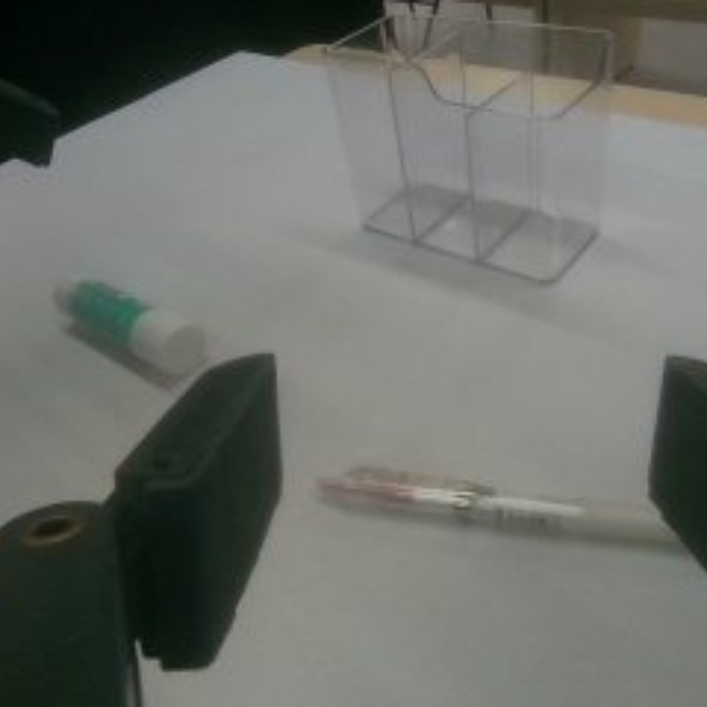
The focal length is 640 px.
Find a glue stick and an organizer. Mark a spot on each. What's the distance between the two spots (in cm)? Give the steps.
Glue stick: at (145, 331), depth ≈ 29.5 cm
Organizer: at (481, 72), depth ≈ 32.9 cm
Offset in the image plane ≈ 20.8 cm
Depth offset = 32.9 − 29.5 = 3.4 cm
Distance = √(offset in the image plane² + depth offset²) = √(20.8² + 3.4²) = 21.1 cm
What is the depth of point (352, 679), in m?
0.19
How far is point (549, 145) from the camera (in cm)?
26.8
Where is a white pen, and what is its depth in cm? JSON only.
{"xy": [419, 493], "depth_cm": 23.5}
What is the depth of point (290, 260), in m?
0.36
